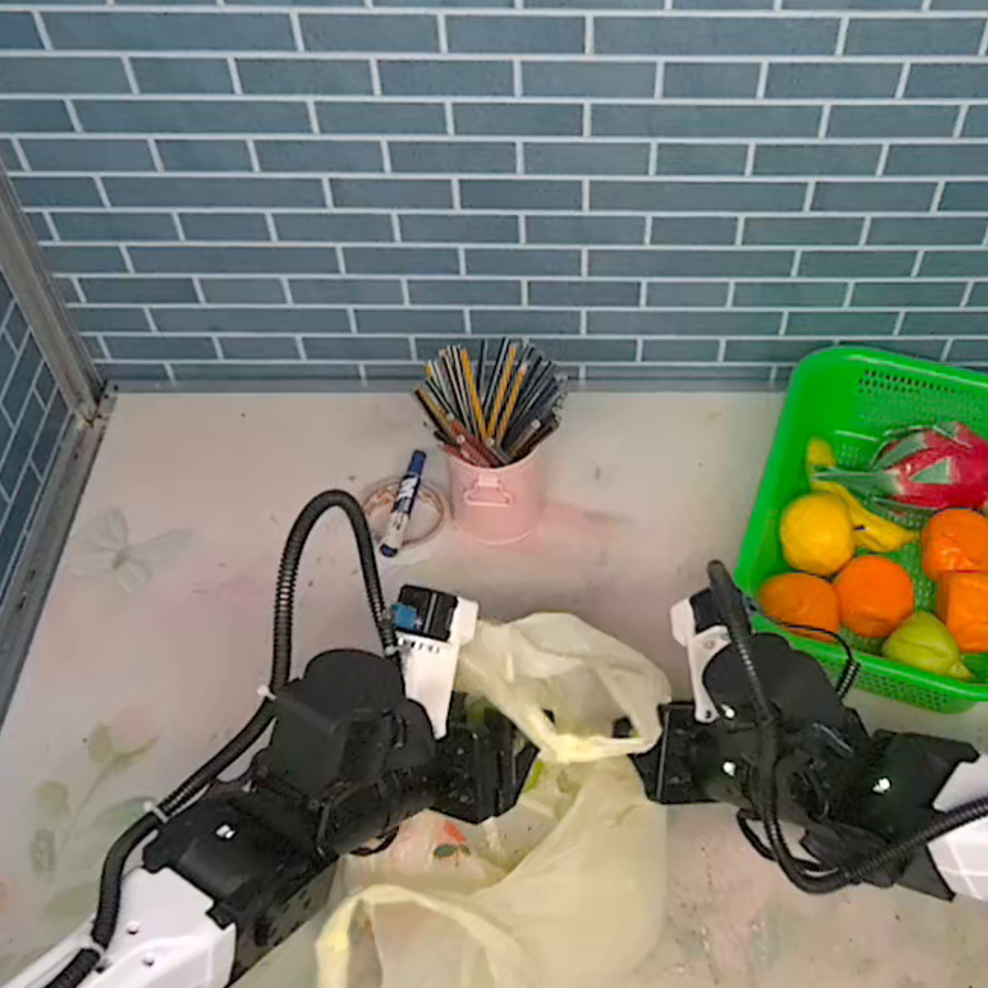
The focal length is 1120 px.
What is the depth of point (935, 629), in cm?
97.0
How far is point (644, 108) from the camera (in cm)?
100.6
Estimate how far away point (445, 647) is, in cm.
72.4
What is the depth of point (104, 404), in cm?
123.8
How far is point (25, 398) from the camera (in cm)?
116.4
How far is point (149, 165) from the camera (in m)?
1.05
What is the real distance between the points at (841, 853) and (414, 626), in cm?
28.8
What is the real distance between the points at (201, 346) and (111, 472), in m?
0.17
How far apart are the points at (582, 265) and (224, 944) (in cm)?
77.1
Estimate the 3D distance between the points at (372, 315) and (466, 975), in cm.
71.7
